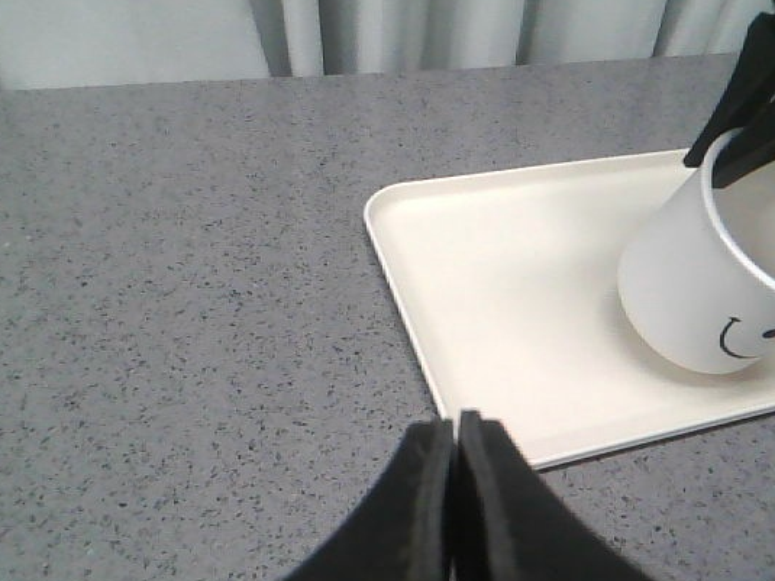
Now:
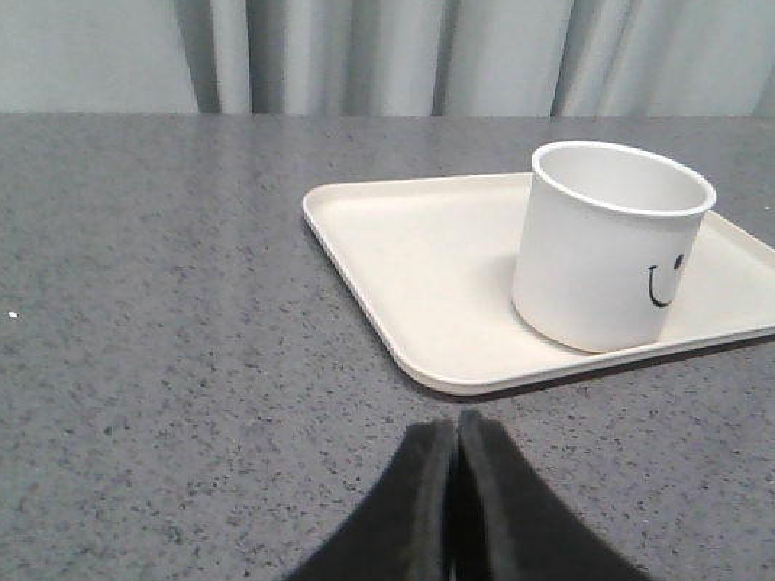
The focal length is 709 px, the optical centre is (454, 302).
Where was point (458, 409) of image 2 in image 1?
hidden
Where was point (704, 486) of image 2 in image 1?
out of view
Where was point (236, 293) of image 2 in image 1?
[291, 327]
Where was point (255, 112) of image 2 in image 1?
[327, 71]
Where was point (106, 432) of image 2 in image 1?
[157, 508]
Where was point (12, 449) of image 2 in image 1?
[71, 527]
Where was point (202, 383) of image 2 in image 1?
[250, 446]
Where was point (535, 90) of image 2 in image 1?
[635, 30]
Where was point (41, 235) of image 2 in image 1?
[107, 252]
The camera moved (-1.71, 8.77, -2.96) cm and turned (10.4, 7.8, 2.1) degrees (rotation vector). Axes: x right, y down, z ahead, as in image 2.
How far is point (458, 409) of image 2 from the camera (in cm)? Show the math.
In image 1: hidden, so can't triangulate
Depth ≈ 32.6 cm
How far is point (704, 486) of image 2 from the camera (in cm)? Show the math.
In image 1: out of view, so can't triangulate
Depth ≈ 30.7 cm
